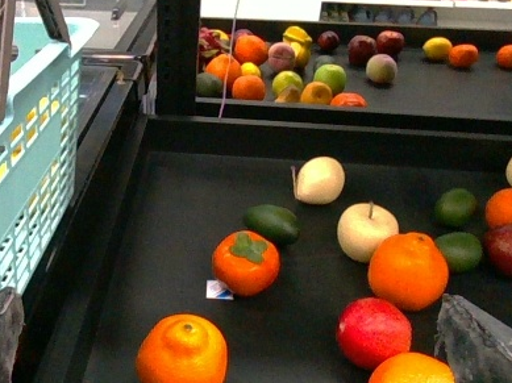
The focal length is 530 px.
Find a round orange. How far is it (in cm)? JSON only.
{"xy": [182, 354], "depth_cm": 50.2}
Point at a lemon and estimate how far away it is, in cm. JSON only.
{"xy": [437, 48], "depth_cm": 160.3}
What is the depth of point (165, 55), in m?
0.969
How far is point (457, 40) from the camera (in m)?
1.694
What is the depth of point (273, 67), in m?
1.439
